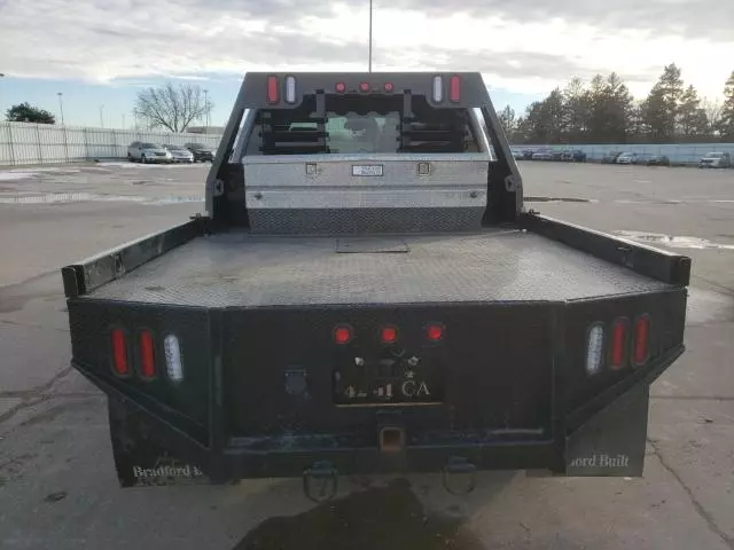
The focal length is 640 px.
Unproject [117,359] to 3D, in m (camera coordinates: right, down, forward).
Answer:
(-0.97, 0.33, 2.47)

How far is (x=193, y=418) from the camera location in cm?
247

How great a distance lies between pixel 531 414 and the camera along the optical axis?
8.25 ft

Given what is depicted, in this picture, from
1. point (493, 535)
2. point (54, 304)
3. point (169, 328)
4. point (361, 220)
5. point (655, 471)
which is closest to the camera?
point (169, 328)

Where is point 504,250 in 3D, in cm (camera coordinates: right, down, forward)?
(83, -15, 383)

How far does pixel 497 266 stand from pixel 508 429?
980 millimetres

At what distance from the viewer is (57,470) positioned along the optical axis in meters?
3.61

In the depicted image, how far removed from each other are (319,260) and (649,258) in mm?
1659

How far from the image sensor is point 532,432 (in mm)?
2516

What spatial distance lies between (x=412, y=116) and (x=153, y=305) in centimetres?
297

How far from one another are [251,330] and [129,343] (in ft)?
1.62

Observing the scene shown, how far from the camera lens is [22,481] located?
3.49m

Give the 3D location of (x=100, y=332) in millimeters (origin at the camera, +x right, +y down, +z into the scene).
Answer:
(-1040, 226, 2477)

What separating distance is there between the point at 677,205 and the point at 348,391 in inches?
792

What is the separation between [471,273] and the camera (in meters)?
3.05

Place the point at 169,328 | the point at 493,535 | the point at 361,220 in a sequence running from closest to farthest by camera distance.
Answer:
the point at 169,328 → the point at 493,535 → the point at 361,220

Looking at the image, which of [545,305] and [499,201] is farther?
[499,201]

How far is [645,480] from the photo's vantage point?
11.4ft

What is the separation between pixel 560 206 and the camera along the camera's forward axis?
18.8 m

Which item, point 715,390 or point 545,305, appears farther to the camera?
point 715,390

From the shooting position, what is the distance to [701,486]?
3396 millimetres

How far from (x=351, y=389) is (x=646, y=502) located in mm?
1849
